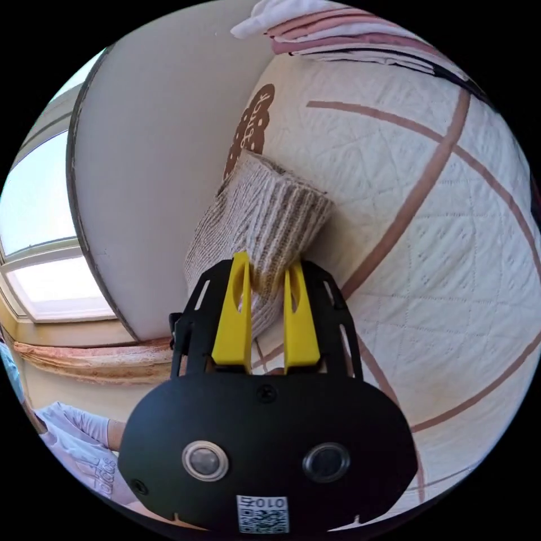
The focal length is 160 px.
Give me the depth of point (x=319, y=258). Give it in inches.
Approximately 5.5in.
